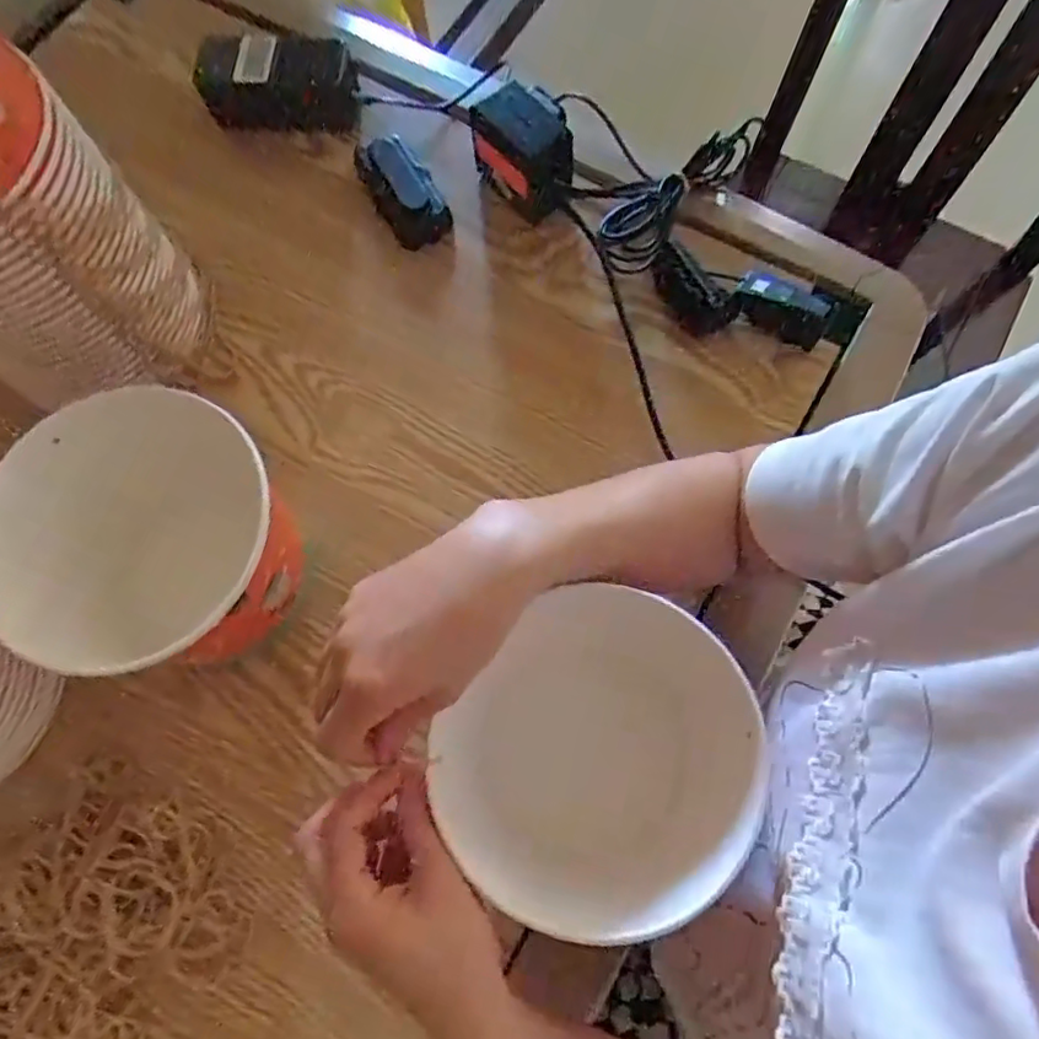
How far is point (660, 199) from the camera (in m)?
0.560
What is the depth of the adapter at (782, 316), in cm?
53.4
